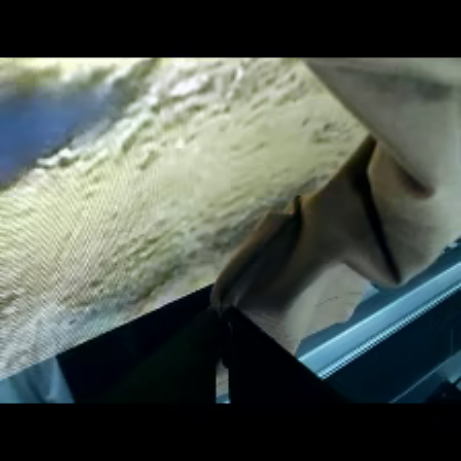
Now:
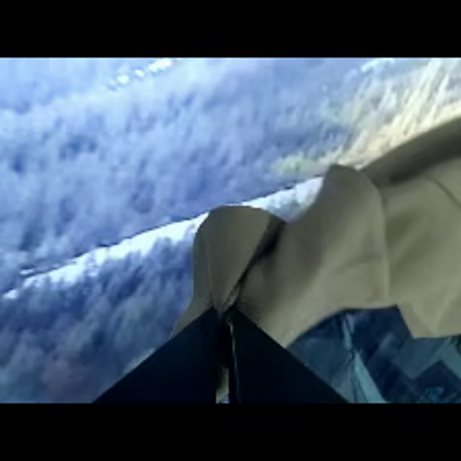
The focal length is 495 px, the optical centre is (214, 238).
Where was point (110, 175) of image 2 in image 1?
out of view
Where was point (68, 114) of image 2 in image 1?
out of view
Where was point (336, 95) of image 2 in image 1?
out of view
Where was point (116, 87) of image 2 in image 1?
out of view
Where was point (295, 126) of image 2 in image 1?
out of view
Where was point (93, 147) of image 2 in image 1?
out of view
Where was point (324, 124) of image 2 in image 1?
out of view
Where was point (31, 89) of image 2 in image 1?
out of view
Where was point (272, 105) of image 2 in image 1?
out of view
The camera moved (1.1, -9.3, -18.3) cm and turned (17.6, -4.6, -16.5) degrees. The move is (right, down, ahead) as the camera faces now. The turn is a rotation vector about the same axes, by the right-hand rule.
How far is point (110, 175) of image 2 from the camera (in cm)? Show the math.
In image 1: out of view, so can't triangulate
Depth ≈ 18.8 cm
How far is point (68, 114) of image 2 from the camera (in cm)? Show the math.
In image 1: out of view, so can't triangulate
Depth ≈ 17.4 cm
